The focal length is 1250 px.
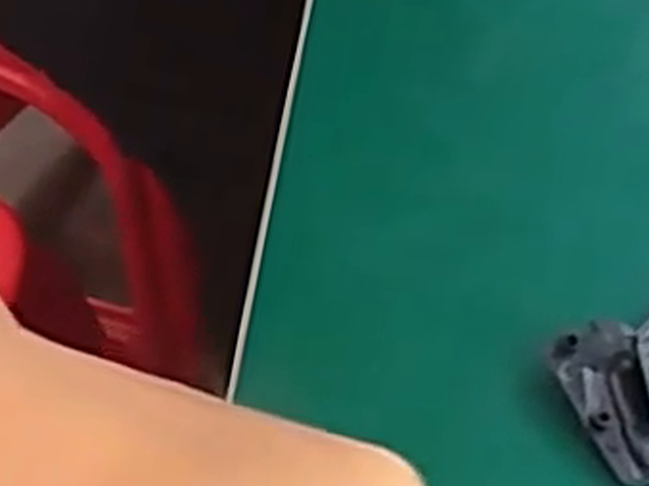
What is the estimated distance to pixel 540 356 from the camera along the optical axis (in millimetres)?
244

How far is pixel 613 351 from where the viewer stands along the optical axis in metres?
0.242

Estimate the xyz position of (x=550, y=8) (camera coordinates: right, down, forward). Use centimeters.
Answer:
(5.7, -5.9, 31.6)

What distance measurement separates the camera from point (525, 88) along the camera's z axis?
300 mm

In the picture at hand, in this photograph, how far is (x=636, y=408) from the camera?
23.7 centimetres

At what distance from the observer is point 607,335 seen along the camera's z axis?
243 millimetres

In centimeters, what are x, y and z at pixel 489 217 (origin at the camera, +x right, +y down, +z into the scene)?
(3.6, -0.6, 27.6)

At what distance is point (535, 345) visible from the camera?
9.66 inches

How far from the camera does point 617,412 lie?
0.779ft

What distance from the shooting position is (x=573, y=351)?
0.796ft

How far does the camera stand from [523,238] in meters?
0.269
